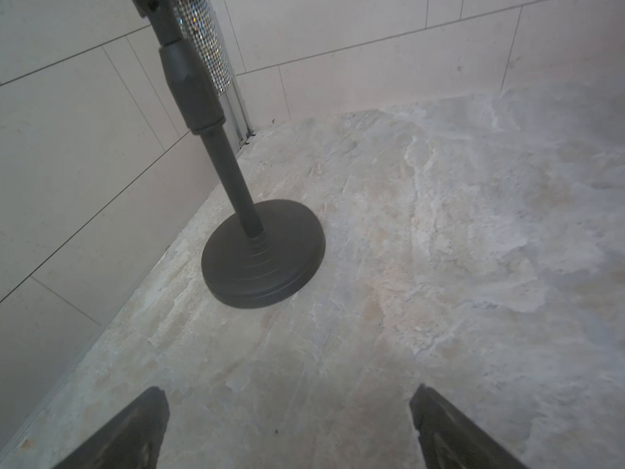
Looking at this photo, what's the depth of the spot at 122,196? It's roughly 0.295 metres from the lens.
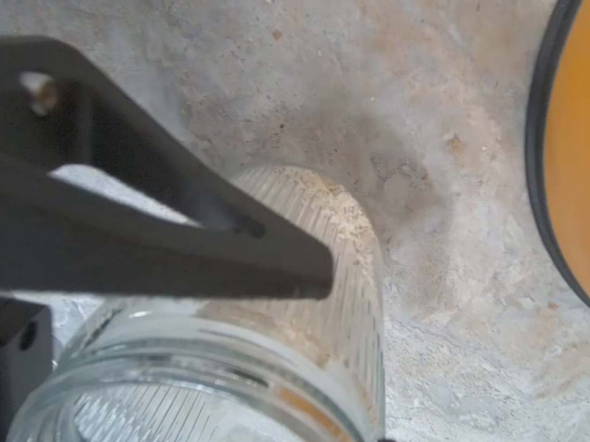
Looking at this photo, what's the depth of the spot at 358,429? It's roughly 0.093 metres from the lens.
